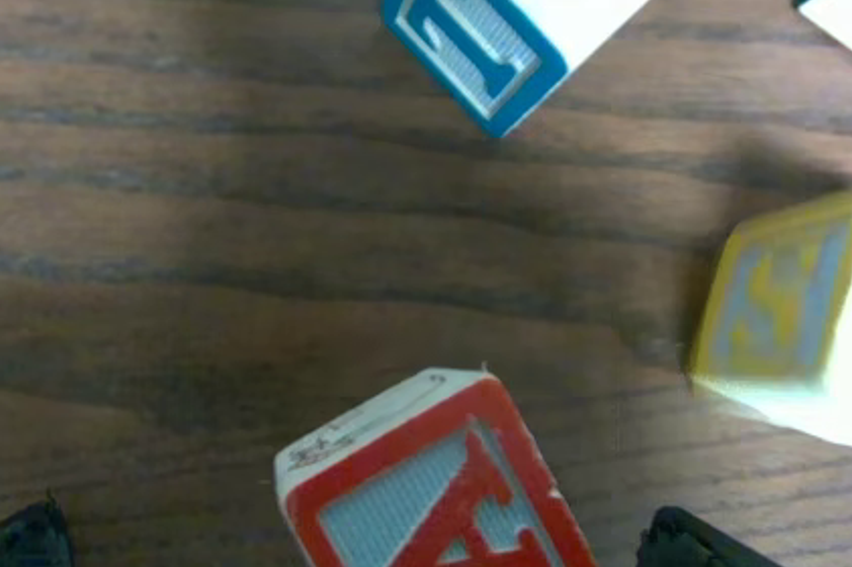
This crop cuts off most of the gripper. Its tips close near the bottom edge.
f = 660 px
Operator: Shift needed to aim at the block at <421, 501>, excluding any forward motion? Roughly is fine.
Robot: 0.01 m to the right, then 0.02 m up
